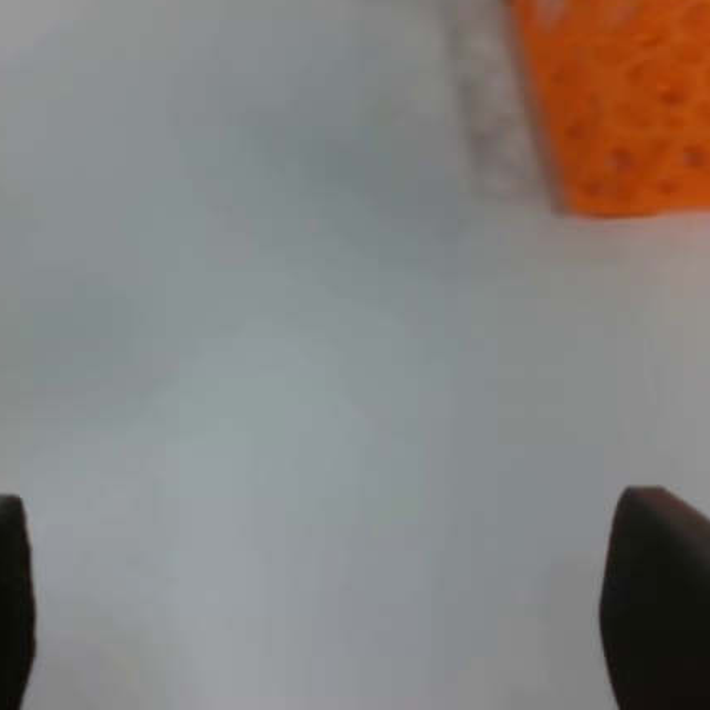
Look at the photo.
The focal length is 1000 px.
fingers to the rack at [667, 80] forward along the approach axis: 32.7 centimetres.
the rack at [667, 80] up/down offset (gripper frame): 0.1 centimetres up.
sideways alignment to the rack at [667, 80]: 15.5 centimetres right.
